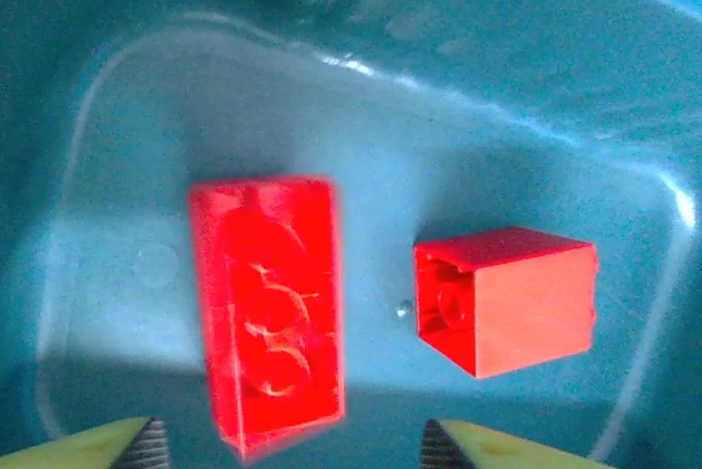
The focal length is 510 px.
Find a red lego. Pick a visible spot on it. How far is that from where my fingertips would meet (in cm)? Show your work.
Where the fingertips would meet: at (293, 445), depth: about 9.3 cm
Red lego: at (504, 295), depth: about 13.2 cm
Ahead = object depth - fingertip depth = 13.2 - 9.3 = 3.9 cm
Right of the fingertips: about 5.6 cm
Down from the fingertips: about -2.5 cm
Total distance = sqrt(ahead^2 + right^2 + down^2) = sqrt(3.9^2 + 5.6^2 + (-2.5)^2) = 7.3 cm
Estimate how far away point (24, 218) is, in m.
0.120
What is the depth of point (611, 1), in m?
0.093
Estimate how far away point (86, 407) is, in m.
0.140
